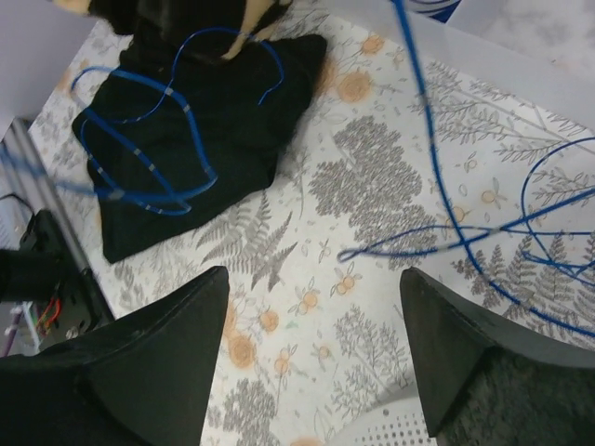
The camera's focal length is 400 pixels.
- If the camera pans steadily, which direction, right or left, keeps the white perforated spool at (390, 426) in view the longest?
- Right
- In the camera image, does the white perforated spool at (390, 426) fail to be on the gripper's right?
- No
